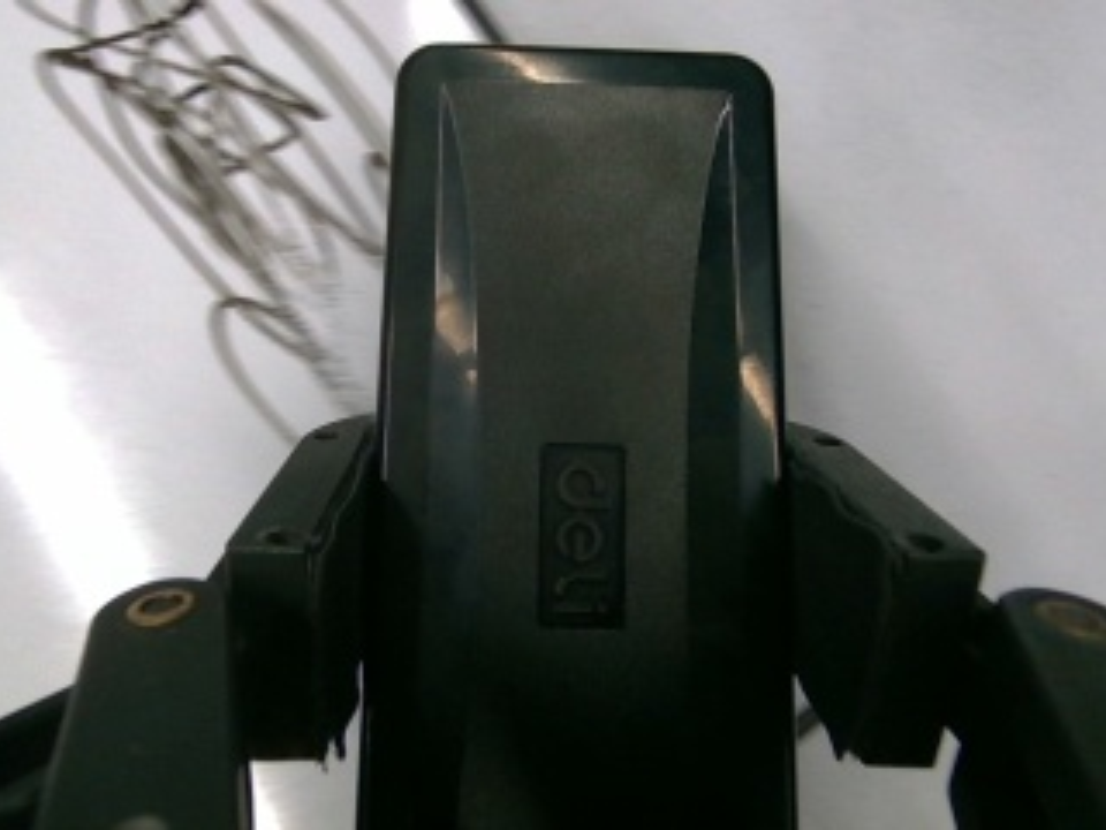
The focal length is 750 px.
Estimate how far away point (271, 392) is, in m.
0.117
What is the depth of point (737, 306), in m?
0.082
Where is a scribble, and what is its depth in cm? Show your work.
Position in the image: (212, 136)
Opposite edges: (161, 224), (365, 94)
Span in pixels = sqrt((365 - 161)^2 + (224 - 94)^2) = 242 px
Real span: about 4.0 cm
Distance = focal length * real span / span in pixels = 750 * 4.0 / 242 = 12.4 cm
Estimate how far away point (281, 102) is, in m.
0.125
